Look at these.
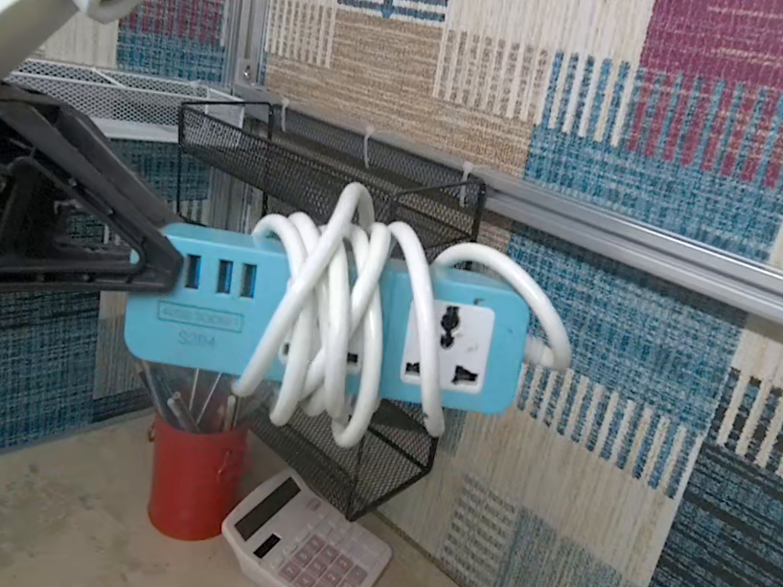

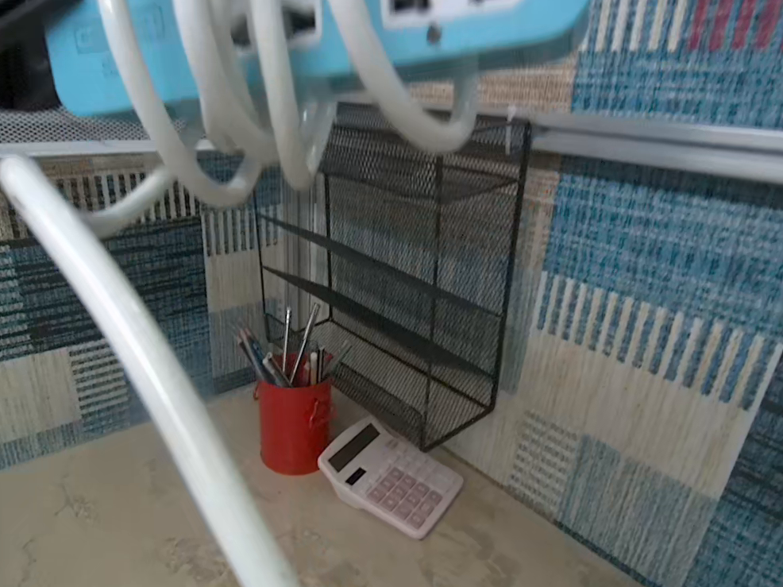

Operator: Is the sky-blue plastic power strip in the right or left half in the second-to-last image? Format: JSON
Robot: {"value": "left"}
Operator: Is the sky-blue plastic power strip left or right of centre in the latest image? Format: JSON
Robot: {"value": "right"}
